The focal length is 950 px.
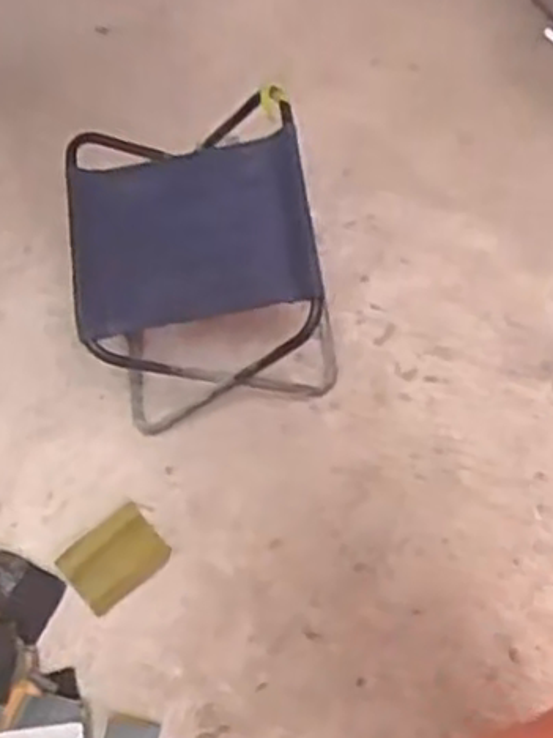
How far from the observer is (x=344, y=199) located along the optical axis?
1.552 meters

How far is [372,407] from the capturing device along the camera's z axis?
1416 mm

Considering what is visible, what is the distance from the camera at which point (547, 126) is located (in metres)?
1.598

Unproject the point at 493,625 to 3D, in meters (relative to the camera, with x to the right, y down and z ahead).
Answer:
(0.294, 0.346, 1.249)

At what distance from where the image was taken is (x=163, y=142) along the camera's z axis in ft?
5.612

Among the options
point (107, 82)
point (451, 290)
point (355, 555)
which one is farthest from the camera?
point (107, 82)

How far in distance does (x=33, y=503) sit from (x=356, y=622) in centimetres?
50.3

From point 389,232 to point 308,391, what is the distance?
30.1cm

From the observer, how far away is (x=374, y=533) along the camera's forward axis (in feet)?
4.397

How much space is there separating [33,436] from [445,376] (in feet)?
2.059

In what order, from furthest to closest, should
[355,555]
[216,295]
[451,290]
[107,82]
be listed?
[107,82] > [451,290] > [355,555] > [216,295]

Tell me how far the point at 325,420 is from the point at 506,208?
460mm

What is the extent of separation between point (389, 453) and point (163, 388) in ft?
1.138

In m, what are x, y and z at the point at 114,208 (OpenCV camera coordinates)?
(-0.204, -0.200, 1.237)

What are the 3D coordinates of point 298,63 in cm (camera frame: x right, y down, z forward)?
(3.9, -51.3, 166.9)

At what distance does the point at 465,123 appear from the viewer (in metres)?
1.622

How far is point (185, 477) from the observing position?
4.541 ft

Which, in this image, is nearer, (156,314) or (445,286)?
(156,314)

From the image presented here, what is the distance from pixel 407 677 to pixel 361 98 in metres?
0.968

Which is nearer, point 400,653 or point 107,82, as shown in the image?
point 400,653

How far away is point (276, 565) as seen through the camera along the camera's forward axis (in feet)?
4.375

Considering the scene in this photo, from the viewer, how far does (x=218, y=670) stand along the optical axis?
127.5 cm

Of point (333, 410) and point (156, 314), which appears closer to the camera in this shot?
point (156, 314)
